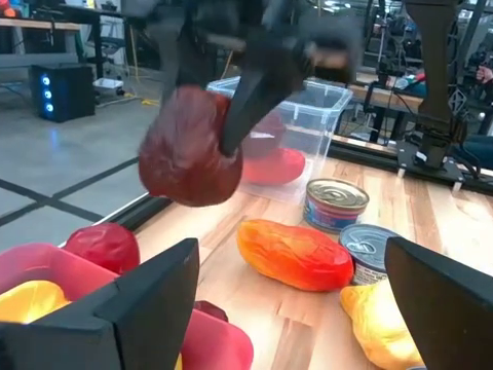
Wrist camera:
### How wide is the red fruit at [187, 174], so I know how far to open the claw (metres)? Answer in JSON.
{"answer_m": 0.065}

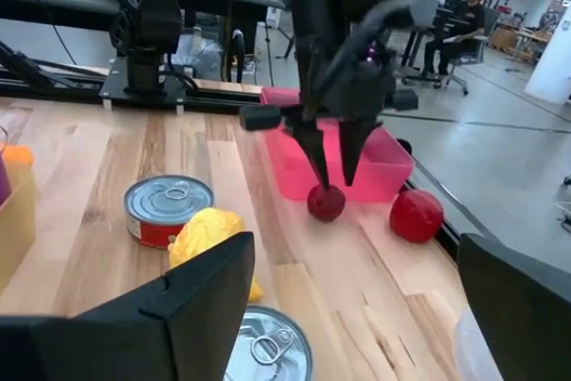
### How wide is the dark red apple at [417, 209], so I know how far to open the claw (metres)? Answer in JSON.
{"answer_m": 0.061}

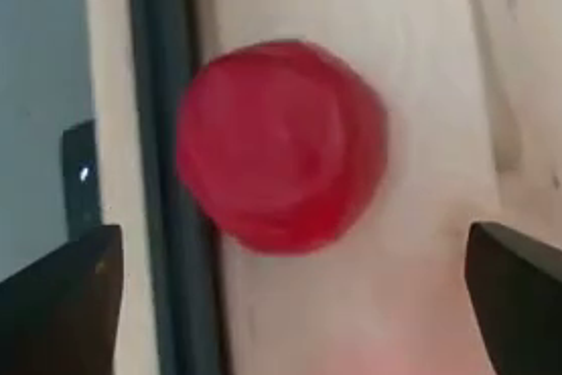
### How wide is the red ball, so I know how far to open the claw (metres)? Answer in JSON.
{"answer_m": 0.061}

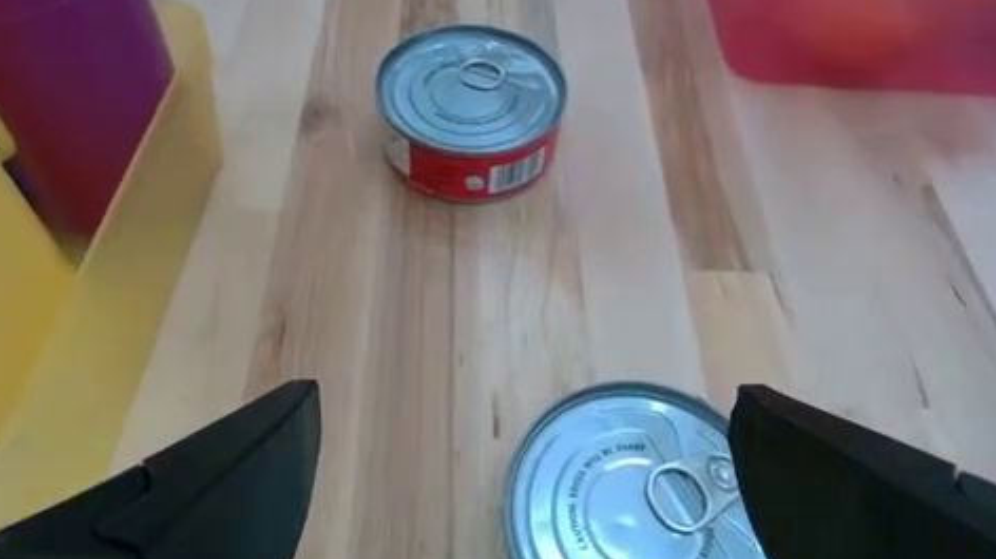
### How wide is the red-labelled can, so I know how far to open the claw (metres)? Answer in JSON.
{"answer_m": 0.077}

